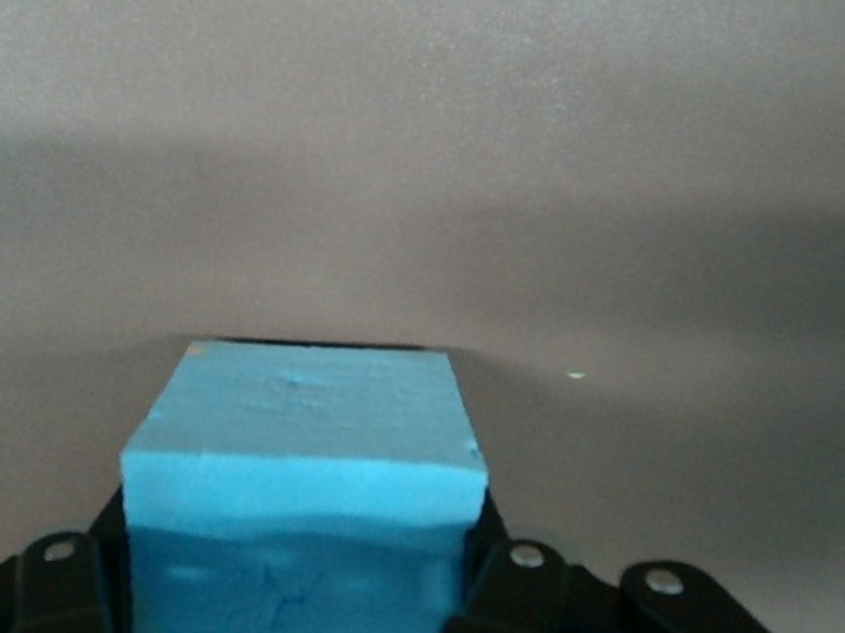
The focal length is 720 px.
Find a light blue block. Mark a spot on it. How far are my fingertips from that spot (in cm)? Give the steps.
Where the fingertips would meet: at (309, 508), depth ≈ 16.4 cm
Light blue block: at (305, 479), depth ≈ 11.9 cm
Forward = object depth − fingertip depth = 11.9 − 16.4 = -4.5 cm
Right of the fingertips ≈ 0.2 cm
Down from the fingertips ≈ -2.2 cm
Total distance = √(forward² + right² + down²) = √((-4.5)² + 0.2² + (-2.2)²) = 5.0 cm
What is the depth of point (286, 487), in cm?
11.9
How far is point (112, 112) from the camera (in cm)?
17.1
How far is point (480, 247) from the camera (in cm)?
18.1
